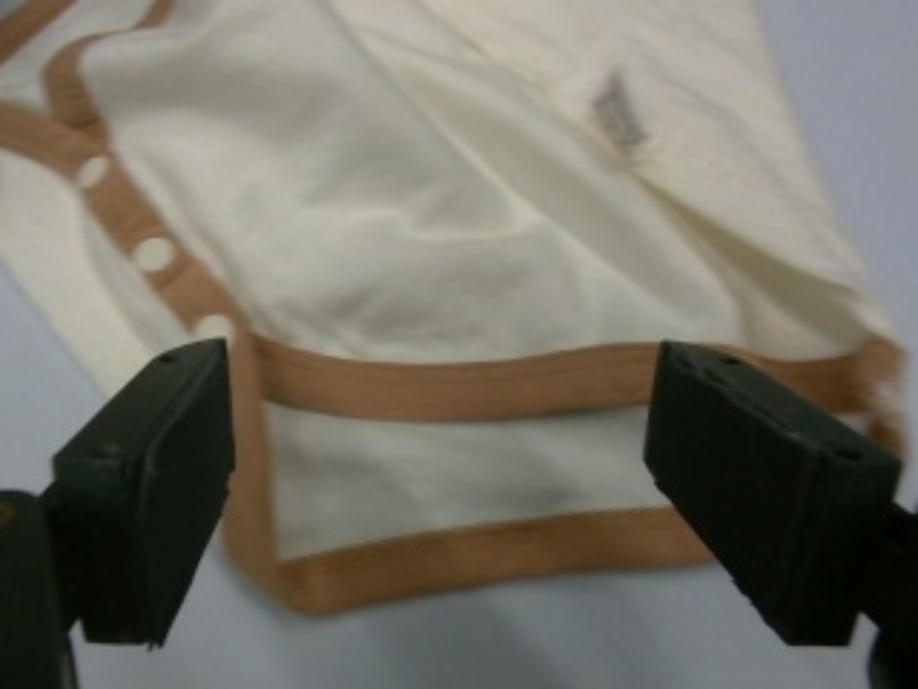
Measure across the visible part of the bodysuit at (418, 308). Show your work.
Physical size: about 19.2 cm
Opposite edges: (41, 308), (879, 308)
Size in pixels = 879 - 41 = 838 px
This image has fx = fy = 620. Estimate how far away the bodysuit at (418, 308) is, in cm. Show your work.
Depth = focal length * physical size / size in pixels = 620 * 19.2 / 838 = 14.2 cm
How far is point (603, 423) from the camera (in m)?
0.132
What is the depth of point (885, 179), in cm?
15.2
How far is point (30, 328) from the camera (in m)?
0.143
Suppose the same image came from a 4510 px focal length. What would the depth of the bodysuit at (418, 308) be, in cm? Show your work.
Depth = focal length * physical size / size in pixels = 4510 * 19.2 / 838 = 103.3 cm
